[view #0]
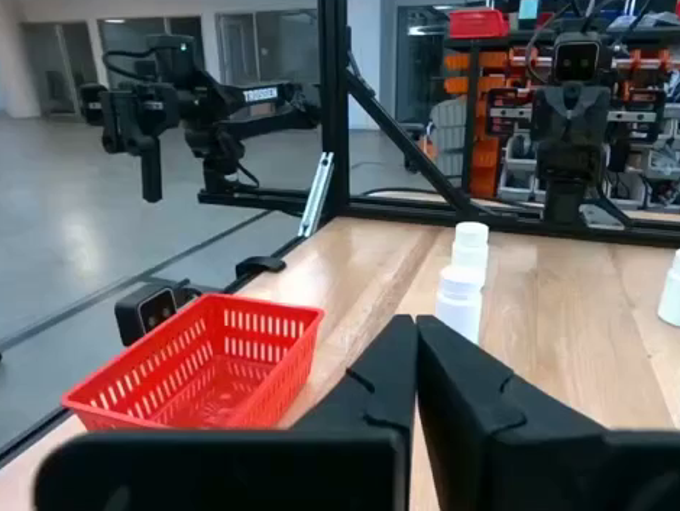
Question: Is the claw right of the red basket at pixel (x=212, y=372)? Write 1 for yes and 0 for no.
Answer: 1

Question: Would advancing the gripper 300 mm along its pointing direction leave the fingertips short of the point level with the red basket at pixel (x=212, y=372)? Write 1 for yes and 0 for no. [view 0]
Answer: 0

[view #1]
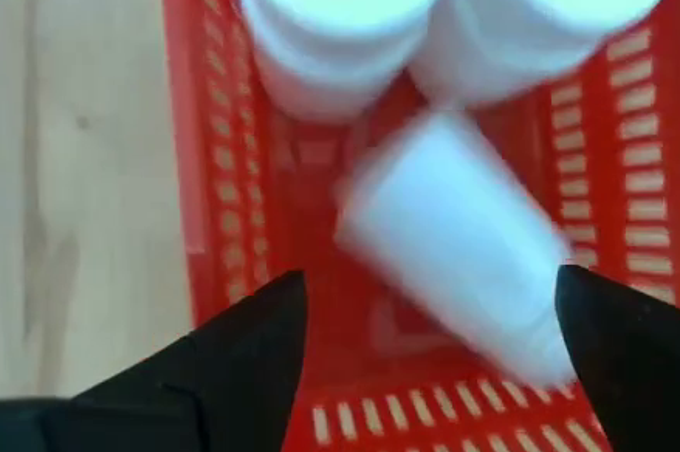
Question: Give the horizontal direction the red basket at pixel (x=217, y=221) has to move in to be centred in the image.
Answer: right

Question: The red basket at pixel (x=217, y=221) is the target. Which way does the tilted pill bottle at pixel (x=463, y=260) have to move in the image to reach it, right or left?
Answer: left

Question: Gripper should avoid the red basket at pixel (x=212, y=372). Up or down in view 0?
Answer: up

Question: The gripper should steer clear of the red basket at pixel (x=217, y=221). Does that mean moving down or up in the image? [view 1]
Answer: down

